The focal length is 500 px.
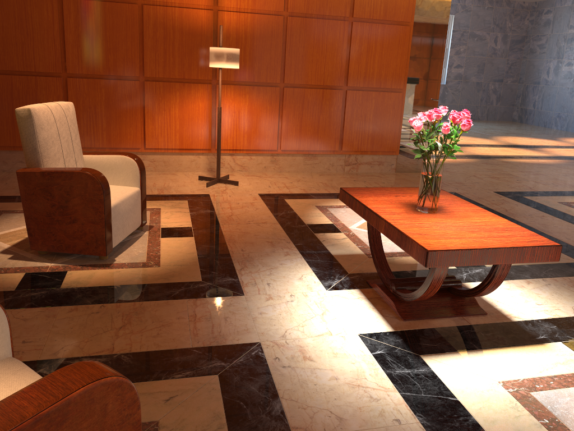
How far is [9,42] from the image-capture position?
513 cm

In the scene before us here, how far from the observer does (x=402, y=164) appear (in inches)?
260

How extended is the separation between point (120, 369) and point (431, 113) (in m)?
1.97

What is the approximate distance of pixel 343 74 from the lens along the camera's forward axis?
6.05 metres

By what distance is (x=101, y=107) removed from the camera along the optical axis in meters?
5.50

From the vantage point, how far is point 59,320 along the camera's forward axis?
8.20ft

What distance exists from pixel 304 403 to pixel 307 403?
1 centimetres

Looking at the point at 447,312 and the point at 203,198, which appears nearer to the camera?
the point at 447,312

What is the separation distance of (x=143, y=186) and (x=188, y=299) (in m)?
1.30

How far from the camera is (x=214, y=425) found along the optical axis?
1839 millimetres

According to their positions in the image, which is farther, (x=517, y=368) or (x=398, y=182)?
(x=398, y=182)

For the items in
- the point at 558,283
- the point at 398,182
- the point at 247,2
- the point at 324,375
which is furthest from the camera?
the point at 398,182

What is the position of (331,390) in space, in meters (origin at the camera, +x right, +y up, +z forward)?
(0.19, -0.81, 2.07)

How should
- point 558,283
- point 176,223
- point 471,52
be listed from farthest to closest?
1. point 471,52
2. point 176,223
3. point 558,283

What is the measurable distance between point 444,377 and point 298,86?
172 inches

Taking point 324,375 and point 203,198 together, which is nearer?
point 324,375

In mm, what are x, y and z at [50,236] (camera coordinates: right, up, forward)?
(-1528, -264, 3205)

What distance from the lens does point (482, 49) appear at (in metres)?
14.6

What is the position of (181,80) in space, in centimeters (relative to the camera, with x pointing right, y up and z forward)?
(-119, 131, 564)

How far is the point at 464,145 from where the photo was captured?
9.59 meters

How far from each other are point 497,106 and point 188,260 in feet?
46.3

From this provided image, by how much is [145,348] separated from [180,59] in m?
3.99

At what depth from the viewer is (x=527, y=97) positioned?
48.4ft
